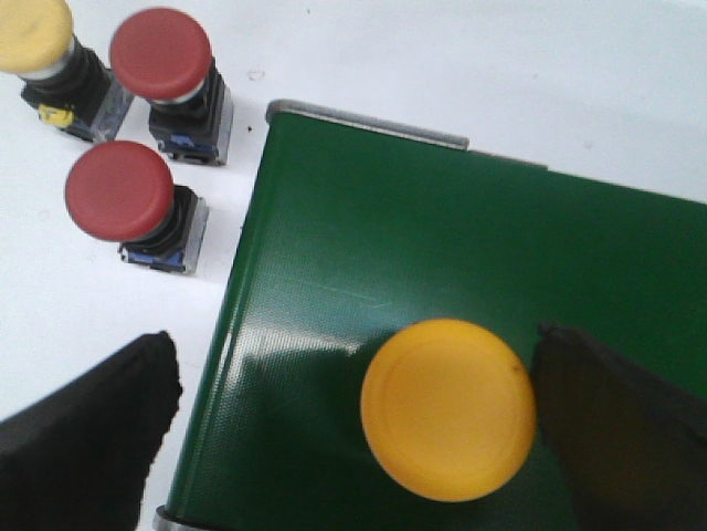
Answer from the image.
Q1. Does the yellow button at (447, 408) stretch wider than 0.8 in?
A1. Yes.

